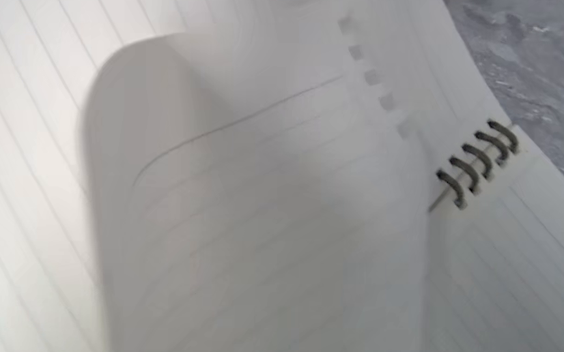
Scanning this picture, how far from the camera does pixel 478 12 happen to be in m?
0.28

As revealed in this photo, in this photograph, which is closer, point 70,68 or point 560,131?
point 70,68

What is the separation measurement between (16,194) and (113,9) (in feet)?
0.15

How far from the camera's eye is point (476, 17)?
278mm

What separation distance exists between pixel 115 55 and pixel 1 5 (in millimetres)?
30

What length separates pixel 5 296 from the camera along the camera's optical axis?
0.272 ft

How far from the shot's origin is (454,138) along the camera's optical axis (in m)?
0.25

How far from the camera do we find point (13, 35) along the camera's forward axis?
0.296 feet

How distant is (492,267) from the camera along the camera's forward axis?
0.24 meters

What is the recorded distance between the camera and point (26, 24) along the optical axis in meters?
0.09

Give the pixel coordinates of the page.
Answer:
[256, 199]

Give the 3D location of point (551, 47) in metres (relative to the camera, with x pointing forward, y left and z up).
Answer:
(0.284, -0.132, 0.064)

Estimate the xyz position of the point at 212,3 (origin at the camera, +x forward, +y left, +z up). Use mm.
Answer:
(112, 18, 40)

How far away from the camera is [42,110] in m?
0.09

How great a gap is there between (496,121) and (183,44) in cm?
19.4

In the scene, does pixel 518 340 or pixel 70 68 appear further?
pixel 518 340

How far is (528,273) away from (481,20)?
0.402ft
